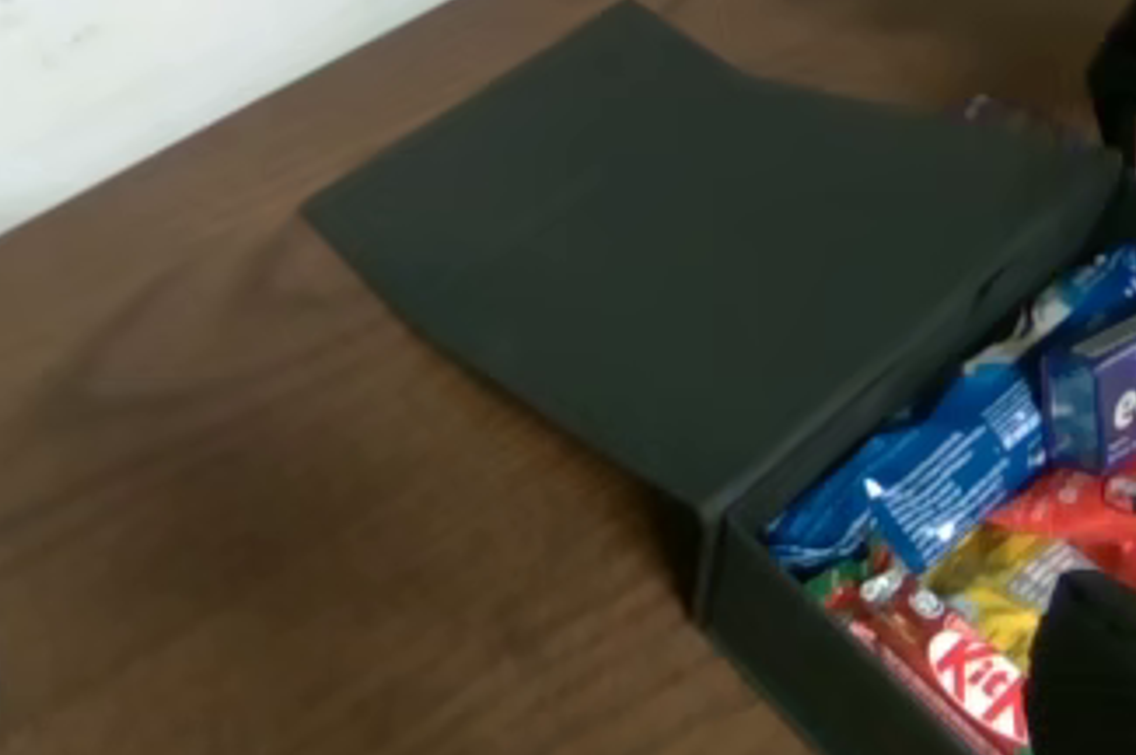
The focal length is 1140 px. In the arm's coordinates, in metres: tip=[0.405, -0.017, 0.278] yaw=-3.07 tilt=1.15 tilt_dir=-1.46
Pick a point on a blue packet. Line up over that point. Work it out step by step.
Blue packet: pixel (945, 466)
Where the gripper would land: below the picture
Offset right in the picture ~ 0.124 m
Offset up in the picture ~ 0.134 m
Picture right, in the arm's axes = (cos(yaw), sin(yaw)) = (cos(-3.07), sin(-3.07)) = (-0.997, -0.072)
Picture up, in the arm's axes = (-sin(yaw), cos(yaw)) = (0.072, -0.997)
Move = offset right * picture right + offset up * picture up = 0.124 * (-0.997, -0.072) + 0.134 * (0.072, -0.997) = (-0.114, -0.143) m
Goal = tip + move = (0.405, -0.017) + (-0.114, -0.143) = (0.291, -0.160) m
Length of the move = sqrt((-0.114)**2 + (-0.143)**2) = 0.183 m
Lined up already (within 0.02 m)? 0.183 >= 0.02, so no
